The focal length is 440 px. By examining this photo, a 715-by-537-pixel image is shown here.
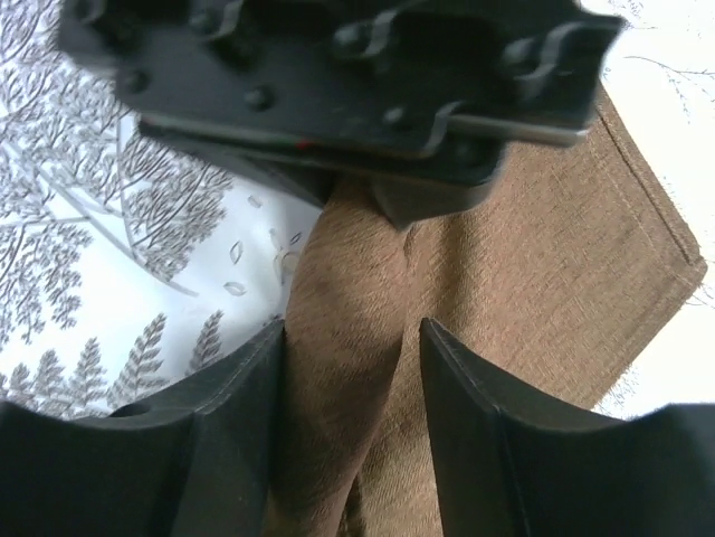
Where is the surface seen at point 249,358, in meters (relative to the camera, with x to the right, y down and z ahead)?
(-0.026, 0.020, 0.105)

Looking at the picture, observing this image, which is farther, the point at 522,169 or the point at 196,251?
the point at 522,169

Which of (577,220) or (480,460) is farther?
(577,220)

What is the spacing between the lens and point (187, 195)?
0.471 feet

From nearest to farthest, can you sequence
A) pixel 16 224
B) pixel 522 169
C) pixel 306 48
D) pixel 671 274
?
1. pixel 306 48
2. pixel 16 224
3. pixel 522 169
4. pixel 671 274

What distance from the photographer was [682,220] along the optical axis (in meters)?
0.210

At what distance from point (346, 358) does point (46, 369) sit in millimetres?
93

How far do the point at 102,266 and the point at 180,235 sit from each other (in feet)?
0.083

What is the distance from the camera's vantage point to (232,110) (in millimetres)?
63

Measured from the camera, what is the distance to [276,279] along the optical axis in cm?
15.3

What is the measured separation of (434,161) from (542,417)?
1.72 inches

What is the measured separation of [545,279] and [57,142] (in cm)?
18.5

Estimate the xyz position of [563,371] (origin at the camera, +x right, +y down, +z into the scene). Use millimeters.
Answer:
(90, 43, 192)

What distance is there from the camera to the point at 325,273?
0.127 m

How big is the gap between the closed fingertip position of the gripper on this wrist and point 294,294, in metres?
0.026

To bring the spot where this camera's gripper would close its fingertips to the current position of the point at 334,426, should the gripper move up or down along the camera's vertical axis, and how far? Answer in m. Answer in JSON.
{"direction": "down", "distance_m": 0.026}

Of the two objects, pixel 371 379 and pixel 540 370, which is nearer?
pixel 371 379

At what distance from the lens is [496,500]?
0.218ft

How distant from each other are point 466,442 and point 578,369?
0.135m

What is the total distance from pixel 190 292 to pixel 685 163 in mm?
231

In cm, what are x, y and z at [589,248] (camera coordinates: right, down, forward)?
(10.3, -1.1, 19.4)

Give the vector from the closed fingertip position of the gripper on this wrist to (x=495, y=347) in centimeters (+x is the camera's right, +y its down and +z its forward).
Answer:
(5.8, 1.1, 3.1)

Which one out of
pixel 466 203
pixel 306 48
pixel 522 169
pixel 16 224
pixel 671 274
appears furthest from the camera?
pixel 671 274

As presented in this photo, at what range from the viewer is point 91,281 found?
0.136m

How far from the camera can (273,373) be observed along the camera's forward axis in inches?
4.67

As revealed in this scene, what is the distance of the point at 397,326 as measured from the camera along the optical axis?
137mm

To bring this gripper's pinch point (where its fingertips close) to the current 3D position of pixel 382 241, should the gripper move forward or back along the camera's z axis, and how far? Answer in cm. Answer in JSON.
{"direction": "back", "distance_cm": 2.1}
